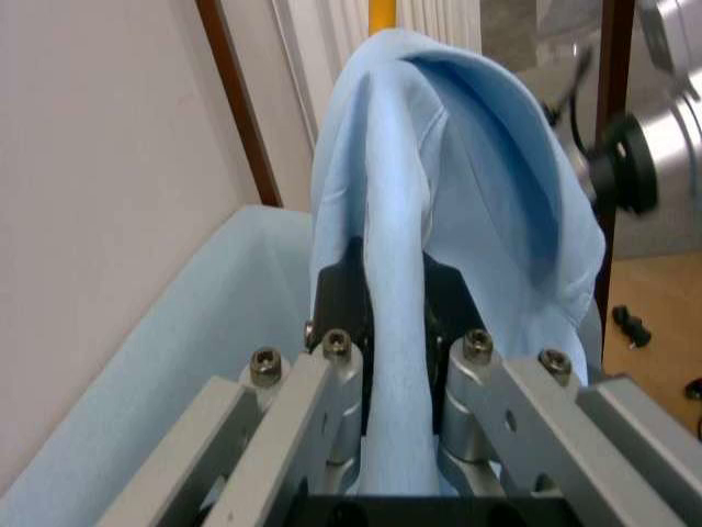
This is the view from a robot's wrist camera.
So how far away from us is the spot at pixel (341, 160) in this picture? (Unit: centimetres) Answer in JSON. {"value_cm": 14.4}
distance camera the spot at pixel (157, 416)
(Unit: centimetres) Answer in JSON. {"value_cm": 47.0}
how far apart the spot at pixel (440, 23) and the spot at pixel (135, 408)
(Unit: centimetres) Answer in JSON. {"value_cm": 98.6}
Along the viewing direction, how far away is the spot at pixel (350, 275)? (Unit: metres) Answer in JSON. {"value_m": 0.121}
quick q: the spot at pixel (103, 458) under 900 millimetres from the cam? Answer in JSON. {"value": true}
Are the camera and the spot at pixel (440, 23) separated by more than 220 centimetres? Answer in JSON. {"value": false}
